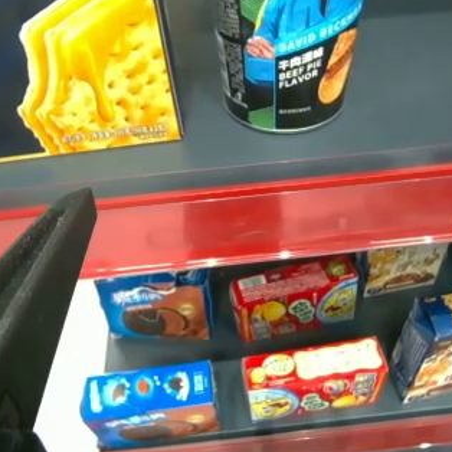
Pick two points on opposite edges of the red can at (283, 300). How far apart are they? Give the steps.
Real size ≈ 16.2 cm
Endpoints: (234, 311), (357, 284)
Apparent size = √((357 − 234)² + (311 − 284)²) = 126 px
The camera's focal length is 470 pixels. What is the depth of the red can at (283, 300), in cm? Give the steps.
Distance = focal length × real size ÷ apparent size = 470 × 16.2 ÷ 126 = 60.4 cm
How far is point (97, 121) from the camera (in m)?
0.259
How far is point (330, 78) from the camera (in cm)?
25.0
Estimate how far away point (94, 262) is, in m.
0.263
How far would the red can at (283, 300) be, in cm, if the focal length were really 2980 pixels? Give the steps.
Distance = focal length × real size ÷ apparent size = 2980 × 16.2 ÷ 126 = 383.1 cm
